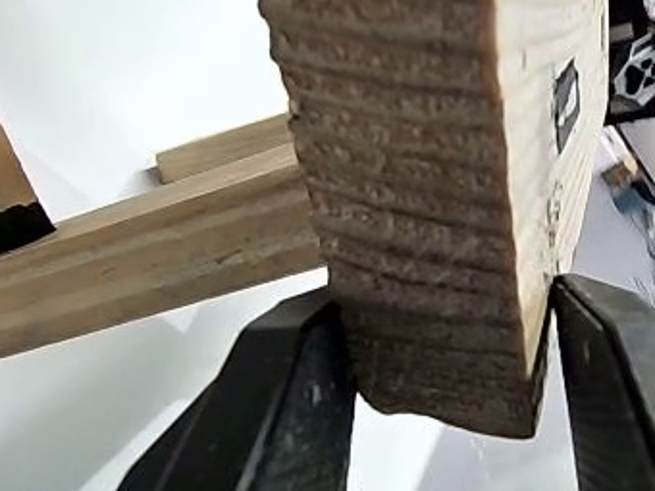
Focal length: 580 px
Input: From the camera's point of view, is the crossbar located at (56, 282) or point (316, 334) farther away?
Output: The crossbar located at (56, 282).
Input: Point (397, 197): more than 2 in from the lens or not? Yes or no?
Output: Yes.
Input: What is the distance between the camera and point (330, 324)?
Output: 3.3 in.
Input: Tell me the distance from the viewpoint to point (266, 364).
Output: 2.9 in.
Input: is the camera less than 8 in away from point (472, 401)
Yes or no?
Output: Yes.
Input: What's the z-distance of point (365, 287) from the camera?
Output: 3.2 in.
